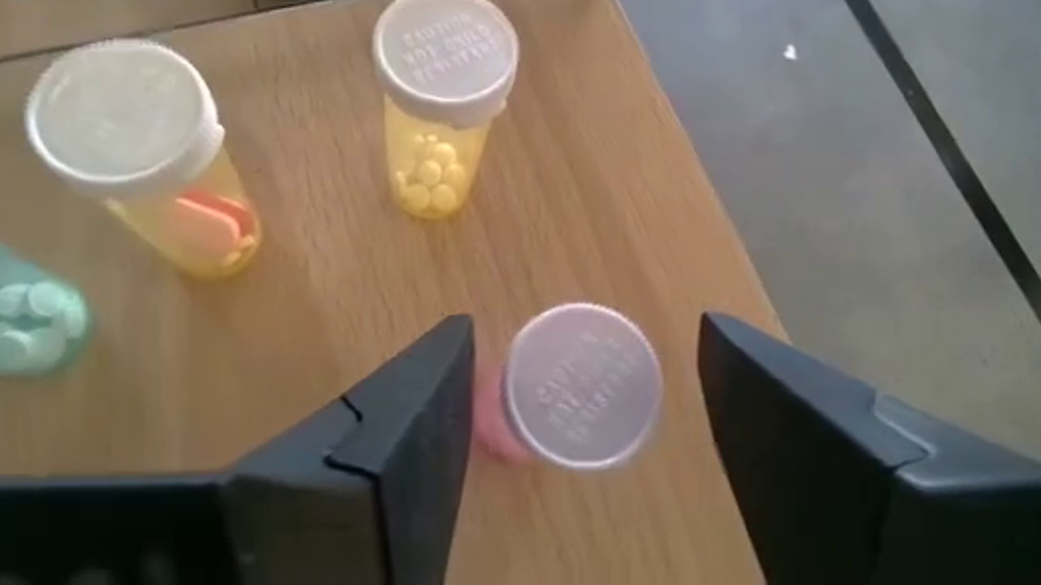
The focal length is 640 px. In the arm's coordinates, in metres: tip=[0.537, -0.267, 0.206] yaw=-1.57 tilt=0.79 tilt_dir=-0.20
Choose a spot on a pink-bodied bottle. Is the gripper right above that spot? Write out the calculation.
Pink-bodied bottle: at (572, 391)
Spot straight below the gripper: (598, 337)
Error right in the image: about -0.005 m
Error up in the image: about -0.010 m
Image right, in the arm's axes = (cos(yaw), sin(yaw)) = (cos(-1.57), sin(-1.57)) = (0.001, -1.000)
Image up, in the arm's axes = (-sin(yaw), cos(yaw)) = (1.000, 0.001)
Move = error right * image right + error up * image up = -0.005 * (0.001, -1.000) + (-0.010) * (1.000, 0.001) = (-0.010, 0.005) m
Goal = tip + move = (0.537, -0.267) + (-0.010, 0.005) = (0.527, -0.262) m
Length of the move = sqrt((-0.010)^2 + 0.005^2) = 0.011 m
Lined up (within 0.02 m)? 0.011 < 0.02, so yes
